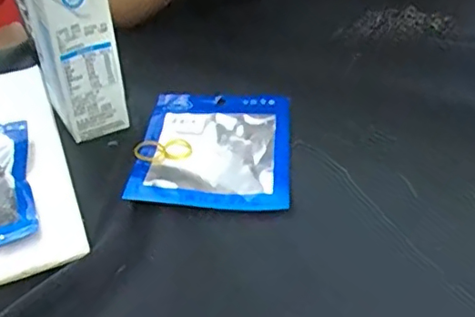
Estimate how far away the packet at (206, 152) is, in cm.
38.5
